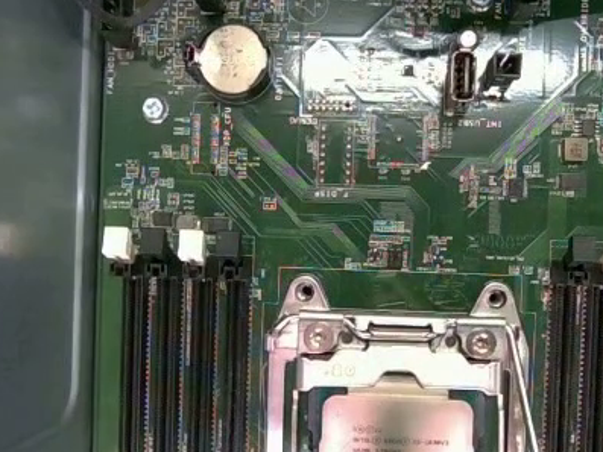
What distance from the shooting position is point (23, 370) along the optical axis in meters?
0.15

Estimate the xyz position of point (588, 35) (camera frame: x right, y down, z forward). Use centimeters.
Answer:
(8.4, -5.6, 17.2)

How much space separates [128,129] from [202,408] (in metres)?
0.09

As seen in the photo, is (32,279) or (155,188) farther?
(155,188)

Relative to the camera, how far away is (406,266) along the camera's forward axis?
17.4 cm

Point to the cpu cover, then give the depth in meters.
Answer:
(287, 449), 0.172 meters

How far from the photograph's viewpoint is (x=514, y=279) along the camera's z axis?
0.557 ft

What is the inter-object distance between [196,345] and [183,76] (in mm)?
80

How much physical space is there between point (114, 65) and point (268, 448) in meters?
0.12

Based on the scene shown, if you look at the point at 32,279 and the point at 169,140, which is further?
the point at 169,140

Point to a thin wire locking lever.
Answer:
[533, 449]

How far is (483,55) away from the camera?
0.17m

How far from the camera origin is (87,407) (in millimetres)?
180

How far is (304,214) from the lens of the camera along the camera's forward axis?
0.18m

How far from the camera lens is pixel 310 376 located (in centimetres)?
16.9

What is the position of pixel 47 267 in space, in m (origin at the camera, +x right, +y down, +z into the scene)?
(-0.067, 0.011, 0.164)

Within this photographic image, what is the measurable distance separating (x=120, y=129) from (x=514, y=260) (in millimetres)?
122

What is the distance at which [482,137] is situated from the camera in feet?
0.57
